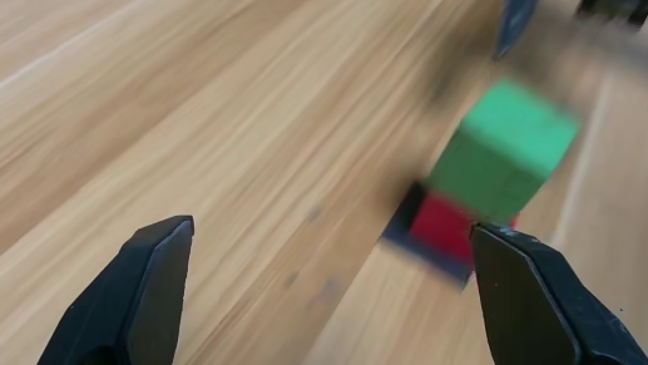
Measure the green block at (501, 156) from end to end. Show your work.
Physical size ≈ 5.6 cm
Opposite edges: (470, 209), (537, 97)
Size in the image = √((537 - 470)² + (209 - 97)²) = 131 px
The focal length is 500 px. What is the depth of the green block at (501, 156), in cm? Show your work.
Distance from the camera = focal length · physical size / size in the image = 500 · 5.6 / 131 = 21.4 cm
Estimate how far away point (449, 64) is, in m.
0.356
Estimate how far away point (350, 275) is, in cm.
24.2
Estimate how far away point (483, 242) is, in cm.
11.5
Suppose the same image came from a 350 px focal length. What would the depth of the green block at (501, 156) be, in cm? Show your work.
Distance from the camera = focal length · physical size / size in the image = 350 · 5.6 / 131 = 15.0 cm
